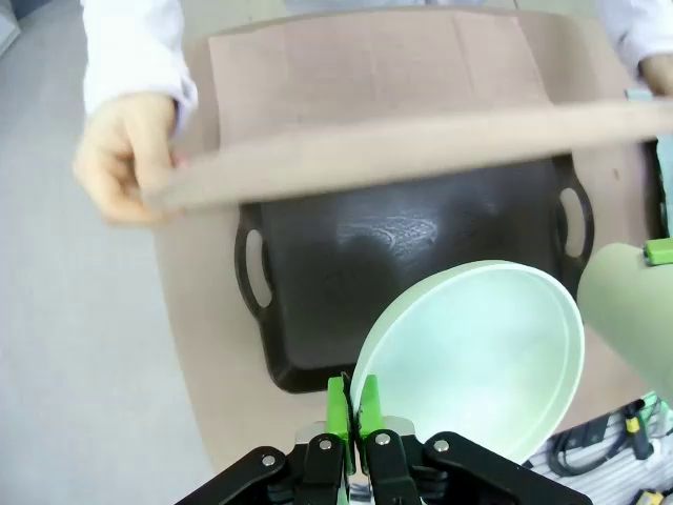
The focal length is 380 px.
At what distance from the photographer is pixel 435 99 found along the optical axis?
0.437 metres

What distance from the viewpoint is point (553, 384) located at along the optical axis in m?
0.167

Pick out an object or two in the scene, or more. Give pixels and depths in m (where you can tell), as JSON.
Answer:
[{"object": "dark brown tray", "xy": [410, 264], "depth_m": 0.449}, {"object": "tan mat", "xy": [400, 152]}]

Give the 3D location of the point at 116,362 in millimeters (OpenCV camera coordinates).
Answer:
(-790, 375, 1217)

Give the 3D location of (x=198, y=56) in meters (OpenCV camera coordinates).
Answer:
(-0.166, -0.255, 0.411)

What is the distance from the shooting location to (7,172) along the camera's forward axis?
3.678 ft

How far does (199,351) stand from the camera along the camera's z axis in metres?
0.443

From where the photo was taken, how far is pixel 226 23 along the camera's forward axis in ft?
1.366

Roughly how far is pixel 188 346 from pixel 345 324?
19.6cm

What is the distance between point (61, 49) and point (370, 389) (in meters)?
1.739

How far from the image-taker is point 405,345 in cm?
16.4

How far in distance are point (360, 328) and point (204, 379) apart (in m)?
0.206

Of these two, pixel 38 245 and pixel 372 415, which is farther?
pixel 38 245

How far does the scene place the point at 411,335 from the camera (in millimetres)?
162

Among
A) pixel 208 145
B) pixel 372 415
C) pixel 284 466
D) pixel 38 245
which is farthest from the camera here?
pixel 38 245

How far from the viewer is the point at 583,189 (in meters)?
0.466

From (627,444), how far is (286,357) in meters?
0.901

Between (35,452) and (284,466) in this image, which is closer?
(284,466)
